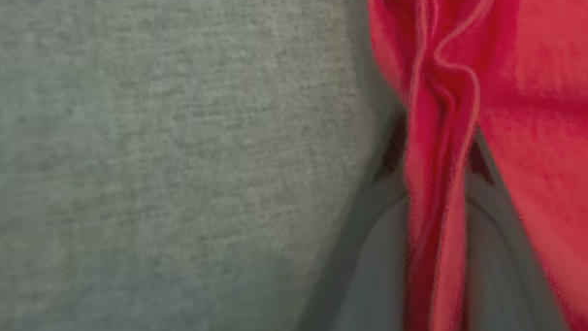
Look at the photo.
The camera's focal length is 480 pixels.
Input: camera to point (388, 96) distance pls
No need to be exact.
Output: 9 cm
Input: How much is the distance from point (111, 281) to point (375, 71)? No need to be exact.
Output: 5 cm
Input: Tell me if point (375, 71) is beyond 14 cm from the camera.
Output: no
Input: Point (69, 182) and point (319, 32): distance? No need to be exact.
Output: 5 cm
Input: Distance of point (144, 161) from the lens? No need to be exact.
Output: 8 cm
